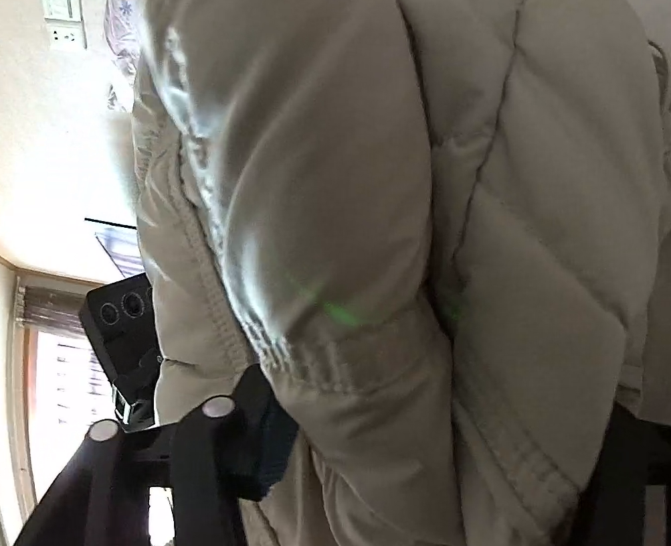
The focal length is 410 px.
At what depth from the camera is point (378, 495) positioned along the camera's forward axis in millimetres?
83

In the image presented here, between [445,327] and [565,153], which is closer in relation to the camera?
[565,153]

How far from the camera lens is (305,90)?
62 mm

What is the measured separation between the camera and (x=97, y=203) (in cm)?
129.6

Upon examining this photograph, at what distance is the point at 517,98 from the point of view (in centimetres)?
6.2

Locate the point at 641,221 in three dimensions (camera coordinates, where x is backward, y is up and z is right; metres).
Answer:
(-0.059, 0.008, 0.055)

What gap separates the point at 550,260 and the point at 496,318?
0.048 ft

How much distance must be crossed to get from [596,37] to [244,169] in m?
0.070

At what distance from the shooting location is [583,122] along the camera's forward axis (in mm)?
58

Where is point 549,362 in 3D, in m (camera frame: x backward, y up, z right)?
(-0.065, -0.017, 0.037)

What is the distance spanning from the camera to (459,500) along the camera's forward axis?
0.083 metres

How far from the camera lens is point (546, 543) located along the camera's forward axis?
6.2cm

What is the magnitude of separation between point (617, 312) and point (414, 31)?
65mm

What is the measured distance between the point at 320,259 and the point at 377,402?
30 mm

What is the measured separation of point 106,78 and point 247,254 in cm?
84.1

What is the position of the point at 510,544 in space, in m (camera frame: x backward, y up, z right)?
(-0.068, -0.059, 0.033)

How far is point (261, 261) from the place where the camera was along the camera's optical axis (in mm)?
75

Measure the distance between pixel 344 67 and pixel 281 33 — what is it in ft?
0.041

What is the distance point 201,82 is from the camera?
6.8cm
